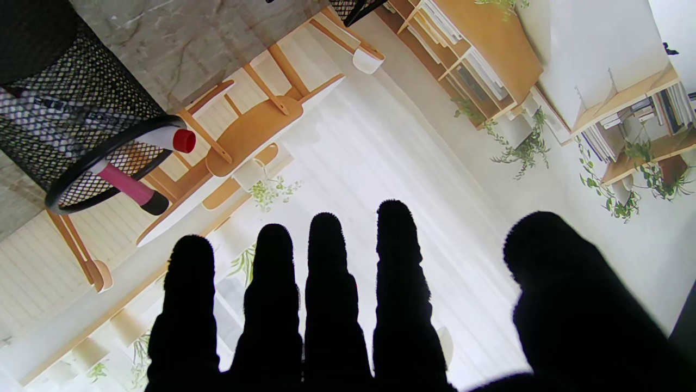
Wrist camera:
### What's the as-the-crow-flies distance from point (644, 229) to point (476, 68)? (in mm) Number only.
588

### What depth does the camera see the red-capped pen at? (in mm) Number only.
175

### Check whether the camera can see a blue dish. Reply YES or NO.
NO.

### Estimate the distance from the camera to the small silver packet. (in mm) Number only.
Small silver packet not found.

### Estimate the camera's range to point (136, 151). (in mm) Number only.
213

